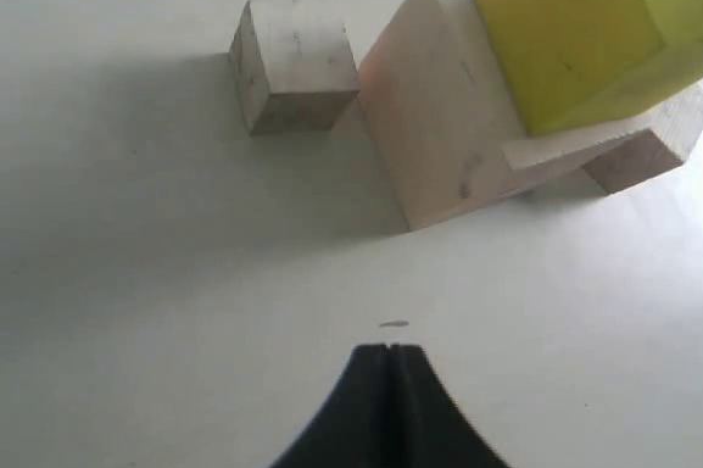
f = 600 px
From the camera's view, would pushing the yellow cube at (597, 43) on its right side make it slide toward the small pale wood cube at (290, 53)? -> yes
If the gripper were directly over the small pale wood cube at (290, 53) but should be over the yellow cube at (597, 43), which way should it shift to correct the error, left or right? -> right
